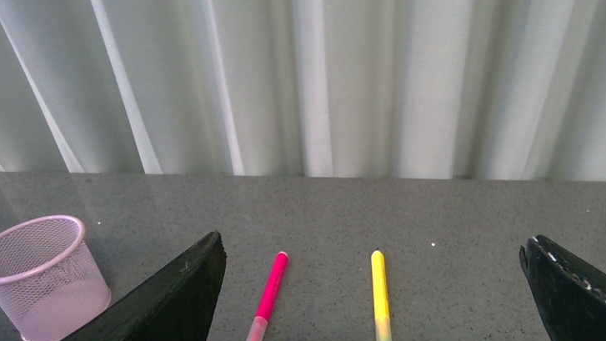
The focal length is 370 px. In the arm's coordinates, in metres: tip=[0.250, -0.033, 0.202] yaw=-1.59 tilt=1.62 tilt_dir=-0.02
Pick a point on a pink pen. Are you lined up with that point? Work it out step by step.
Pink pen: pixel (267, 299)
Going straight down, the gripper lands: below the picture
Error right in the picture ≈ -0.103 m
Error up in the picture ≈ 0.210 m
Picture right, in the arm's axes = (cos(yaw), sin(yaw)) = (cos(-1.59), sin(-1.59)) = (-0.019, -1.000)
Picture up, in the arm's axes = (-sin(yaw), cos(yaw)) = (1.000, -0.019)
Move = error right × picture right + error up × picture up = -0.103 × (-0.019, -1.000) + 0.210 × (1.000, -0.019) = (0.212, 0.099) m
Goal = tip + move = (0.250, -0.033) + (0.212, 0.099) = (0.462, 0.066) m
Distance to move = √(0.212² + 0.099²) = 0.234 m
Lined up (within 0.02 m)? 0.234 ≥ 0.02, so no
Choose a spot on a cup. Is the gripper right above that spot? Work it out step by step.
Cup: pixel (43, 280)
Going straight down, the gripper lands: below the picture
Error right in the picture ≈ -0.294 m
Error up in the picture ≈ 0.172 m
Picture right, in the arm's axes = (cos(yaw), sin(yaw)) = (cos(-1.59), sin(-1.59)) = (-0.019, -1.000)
Picture up, in the arm's axes = (-sin(yaw), cos(yaw)) = (1.000, -0.019)
Move = error right × picture right + error up × picture up = -0.294 × (-0.019, -1.000) + 0.172 × (1.000, -0.019) = (0.178, 0.291) m
Goal = tip + move = (0.250, -0.033) + (0.178, 0.291) = (0.428, 0.258) m
Distance to move = √(0.178² + 0.291²) = 0.341 m
Lined up (within 0.02 m)? 0.341 ≥ 0.02, so no
